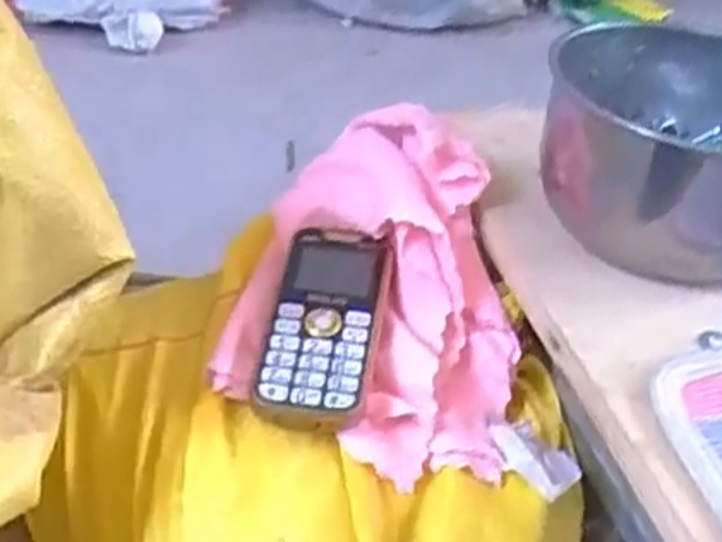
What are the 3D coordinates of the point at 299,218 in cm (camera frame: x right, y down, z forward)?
(-3.7, -3.1, 58.4)

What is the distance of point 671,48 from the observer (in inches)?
25.31

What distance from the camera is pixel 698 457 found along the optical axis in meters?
0.410

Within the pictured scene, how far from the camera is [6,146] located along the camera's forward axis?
0.386 metres

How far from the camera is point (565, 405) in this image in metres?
0.573

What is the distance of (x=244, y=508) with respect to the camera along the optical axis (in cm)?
46.6

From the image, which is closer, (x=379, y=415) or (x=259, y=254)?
(x=379, y=415)

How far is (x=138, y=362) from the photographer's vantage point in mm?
534

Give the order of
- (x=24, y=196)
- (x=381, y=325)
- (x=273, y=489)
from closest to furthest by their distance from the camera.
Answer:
(x=24, y=196) < (x=273, y=489) < (x=381, y=325)

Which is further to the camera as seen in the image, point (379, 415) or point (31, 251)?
point (379, 415)

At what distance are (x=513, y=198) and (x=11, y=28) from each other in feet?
1.032

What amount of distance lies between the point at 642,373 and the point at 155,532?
9.62 inches

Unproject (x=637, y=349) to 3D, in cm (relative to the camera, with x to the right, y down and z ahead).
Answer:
(13.7, 3.9, 47.9)

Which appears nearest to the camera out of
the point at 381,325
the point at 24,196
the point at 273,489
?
the point at 24,196

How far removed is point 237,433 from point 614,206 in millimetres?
243

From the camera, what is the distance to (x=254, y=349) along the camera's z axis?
52.8cm

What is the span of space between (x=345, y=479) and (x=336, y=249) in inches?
5.59

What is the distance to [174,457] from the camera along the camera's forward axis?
1.616 ft

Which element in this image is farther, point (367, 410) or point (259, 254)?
point (259, 254)

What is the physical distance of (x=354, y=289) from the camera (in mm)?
537

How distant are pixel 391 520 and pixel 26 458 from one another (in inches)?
6.78

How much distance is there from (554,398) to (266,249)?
191 mm

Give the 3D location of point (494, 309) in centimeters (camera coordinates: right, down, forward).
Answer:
(7.7, 2.2, 55.7)
